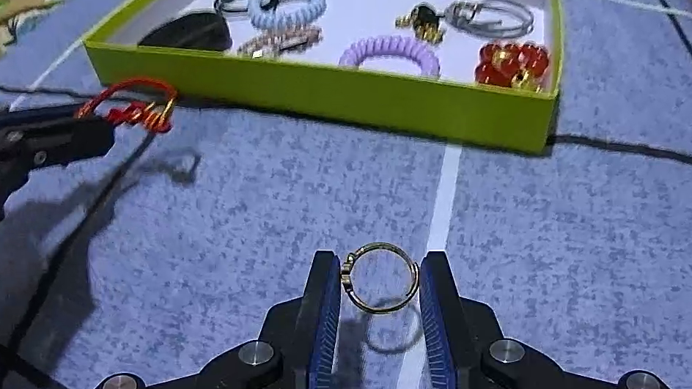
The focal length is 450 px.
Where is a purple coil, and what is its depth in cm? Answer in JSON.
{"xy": [385, 46], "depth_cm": 24.7}
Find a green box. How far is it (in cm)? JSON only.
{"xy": [470, 113], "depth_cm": 18.7}
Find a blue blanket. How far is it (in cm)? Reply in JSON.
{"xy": [645, 245], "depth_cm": 15.4}
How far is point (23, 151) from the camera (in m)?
0.126
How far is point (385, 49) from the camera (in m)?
0.247
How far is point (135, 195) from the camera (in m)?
0.190
